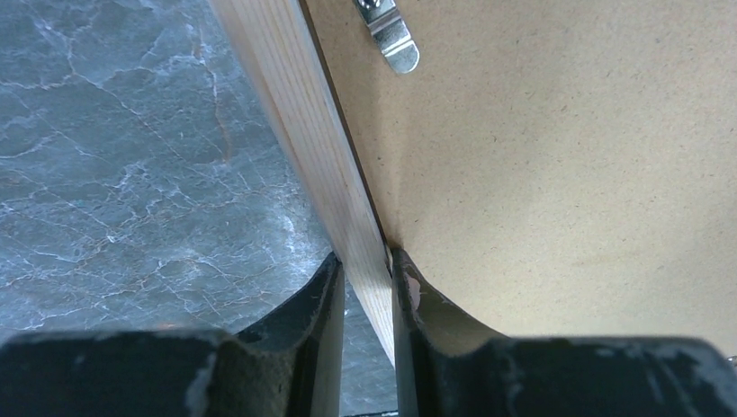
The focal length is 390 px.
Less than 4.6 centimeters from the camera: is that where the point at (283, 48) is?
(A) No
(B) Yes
(A)
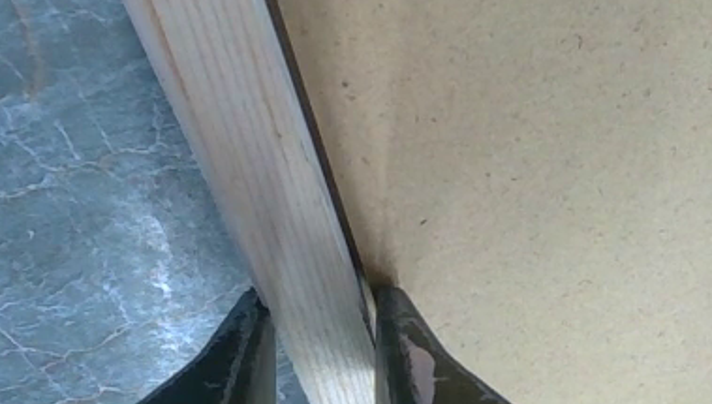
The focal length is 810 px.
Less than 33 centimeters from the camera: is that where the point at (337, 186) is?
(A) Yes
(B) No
(A)
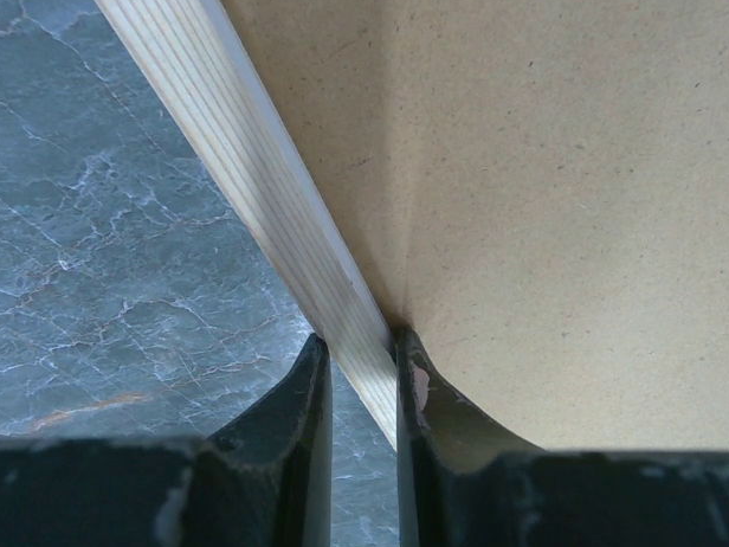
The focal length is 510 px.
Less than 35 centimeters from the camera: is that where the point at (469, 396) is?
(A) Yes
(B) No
(A)
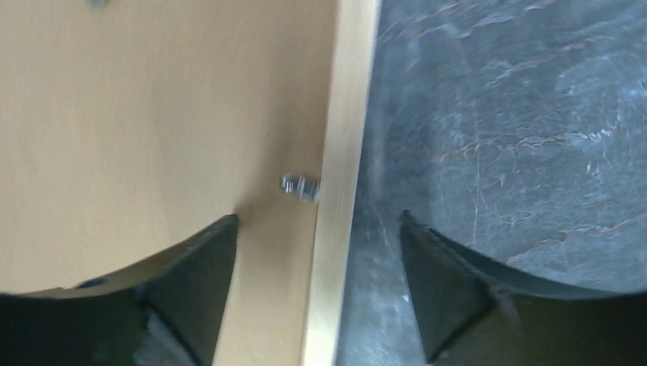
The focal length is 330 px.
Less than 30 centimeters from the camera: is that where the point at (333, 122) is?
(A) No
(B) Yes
(B)
